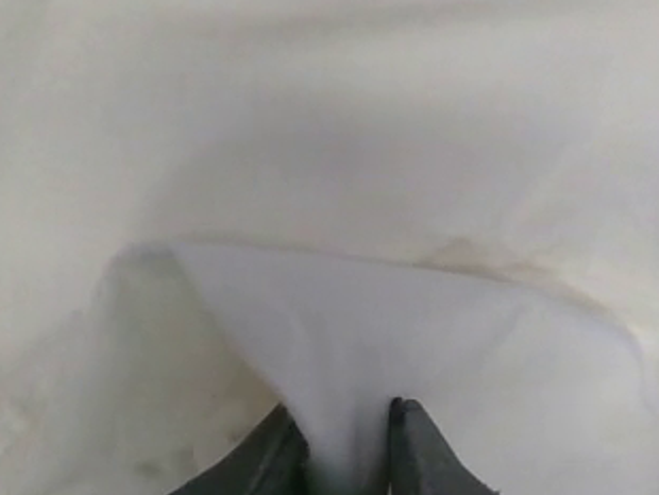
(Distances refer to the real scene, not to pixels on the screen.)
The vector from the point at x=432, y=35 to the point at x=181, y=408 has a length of 10.4 centimetres.
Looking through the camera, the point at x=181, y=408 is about 18.8 centimetres away.
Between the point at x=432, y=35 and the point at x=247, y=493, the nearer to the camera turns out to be the point at x=247, y=493.
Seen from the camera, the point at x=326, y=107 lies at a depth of 19.3 centimetres.
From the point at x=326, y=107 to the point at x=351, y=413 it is 7.2 centimetres.
